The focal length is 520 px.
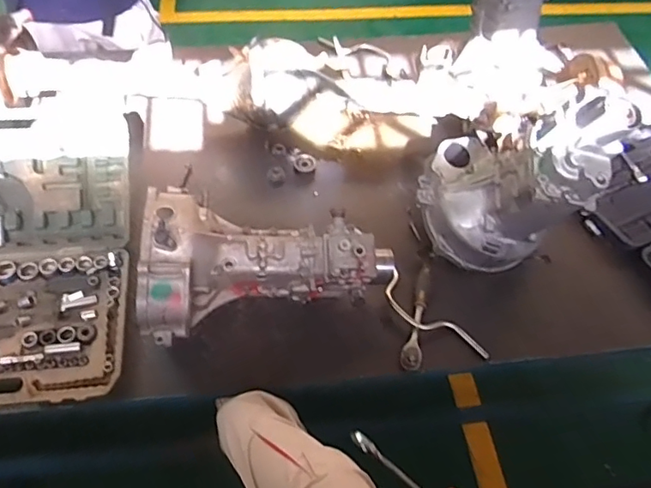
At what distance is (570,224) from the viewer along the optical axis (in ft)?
3.939

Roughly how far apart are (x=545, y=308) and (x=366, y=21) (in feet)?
6.150

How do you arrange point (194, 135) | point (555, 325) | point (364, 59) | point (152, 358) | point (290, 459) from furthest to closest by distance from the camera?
point (364, 59) → point (194, 135) → point (555, 325) → point (152, 358) → point (290, 459)

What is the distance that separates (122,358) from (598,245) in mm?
1033

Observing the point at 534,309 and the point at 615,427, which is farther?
the point at 615,427

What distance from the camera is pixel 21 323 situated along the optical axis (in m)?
0.949

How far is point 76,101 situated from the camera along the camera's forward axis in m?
1.278

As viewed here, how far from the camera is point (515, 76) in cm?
126.8

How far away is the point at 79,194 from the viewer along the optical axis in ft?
3.583

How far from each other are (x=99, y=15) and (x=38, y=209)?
645 millimetres

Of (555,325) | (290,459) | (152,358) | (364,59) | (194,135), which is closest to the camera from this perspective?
(290,459)

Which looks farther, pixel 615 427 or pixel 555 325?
pixel 615 427

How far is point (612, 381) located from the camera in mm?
1549

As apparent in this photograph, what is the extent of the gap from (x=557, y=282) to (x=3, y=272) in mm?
1179

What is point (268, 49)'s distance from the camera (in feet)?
3.934

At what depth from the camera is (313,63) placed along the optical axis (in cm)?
121.1

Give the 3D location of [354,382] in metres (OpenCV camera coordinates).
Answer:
(0.057, 0.278, 1.046)

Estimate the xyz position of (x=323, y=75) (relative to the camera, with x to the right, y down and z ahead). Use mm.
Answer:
(-6, -392, 1208)

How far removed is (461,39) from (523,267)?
737 mm

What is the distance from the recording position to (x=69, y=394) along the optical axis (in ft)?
2.932

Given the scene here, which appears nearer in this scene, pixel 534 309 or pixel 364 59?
pixel 534 309

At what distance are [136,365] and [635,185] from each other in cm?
115.0

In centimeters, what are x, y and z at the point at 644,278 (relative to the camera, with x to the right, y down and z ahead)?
(65.3, 7.1, 113.1)
